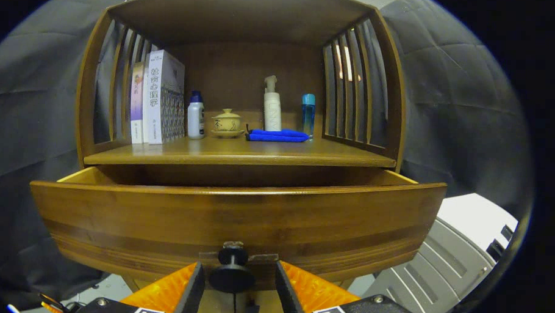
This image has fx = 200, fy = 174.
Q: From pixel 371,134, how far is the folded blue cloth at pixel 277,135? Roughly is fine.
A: about 21 cm
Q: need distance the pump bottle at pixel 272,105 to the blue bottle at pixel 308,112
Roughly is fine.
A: about 10 cm
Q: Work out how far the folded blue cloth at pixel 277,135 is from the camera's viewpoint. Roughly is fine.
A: about 45 cm
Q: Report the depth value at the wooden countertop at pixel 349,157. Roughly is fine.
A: about 30 cm
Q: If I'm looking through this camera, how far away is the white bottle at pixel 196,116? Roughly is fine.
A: about 43 cm
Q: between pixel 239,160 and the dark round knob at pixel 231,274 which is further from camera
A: pixel 239,160
